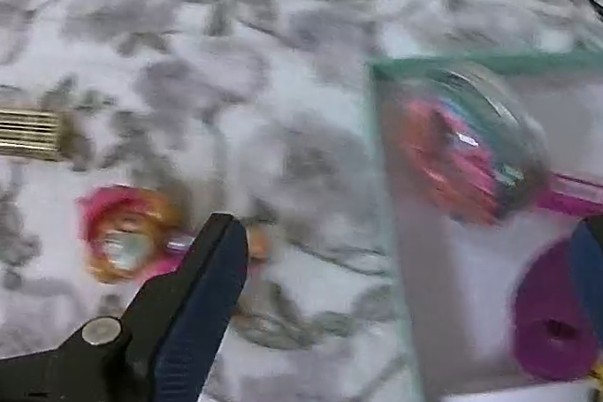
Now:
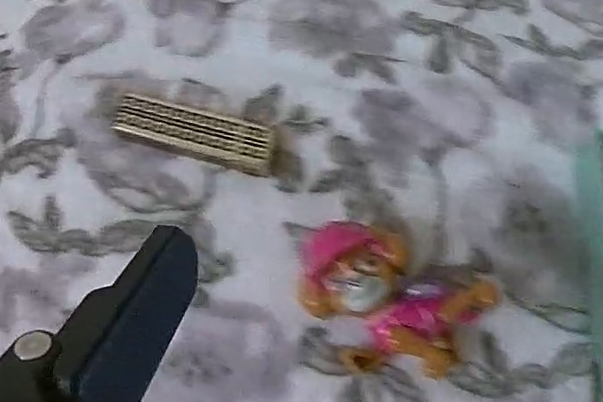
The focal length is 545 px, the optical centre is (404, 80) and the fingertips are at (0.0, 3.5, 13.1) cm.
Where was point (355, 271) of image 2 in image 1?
[120, 231]
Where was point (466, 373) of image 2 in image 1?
[255, 326]
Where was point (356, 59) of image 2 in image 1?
[136, 37]
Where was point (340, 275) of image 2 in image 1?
[107, 237]
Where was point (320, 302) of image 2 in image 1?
[102, 268]
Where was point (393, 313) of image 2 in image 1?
[161, 268]
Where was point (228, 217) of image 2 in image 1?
[32, 202]
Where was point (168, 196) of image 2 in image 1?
out of view
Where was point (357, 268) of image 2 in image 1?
[122, 228]
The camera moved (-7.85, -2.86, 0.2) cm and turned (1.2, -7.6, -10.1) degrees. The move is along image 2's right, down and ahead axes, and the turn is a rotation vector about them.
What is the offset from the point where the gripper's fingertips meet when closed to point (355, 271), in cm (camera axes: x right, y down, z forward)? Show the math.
Match in image 1: (120, 231)
Lens distortion: too large to triangulate
Estimated depth ~ 20.0 cm
Right of the camera ~ -1.9 cm
Down from the camera ~ 7.3 cm
Offset = (right, down, depth) - fingertips = (-1.9, 7.3, 20.0) - (0.0, 3.5, 13.1) = (-1.9, 3.8, 6.9) cm
Between the fingers? no
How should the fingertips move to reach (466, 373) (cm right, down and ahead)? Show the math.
Match in image 1: (255, 326)
Lens distortion: too large to triangulate
Estimated depth ~ 21.0 cm
Right of the camera ~ 2.7 cm
Down from the camera ~ 12.6 cm
Offset = (right, down, depth) - fingertips = (2.7, 12.6, 21.0) - (0.0, 3.5, 13.1) = (2.7, 9.1, 7.9) cm
Between the fingers? no
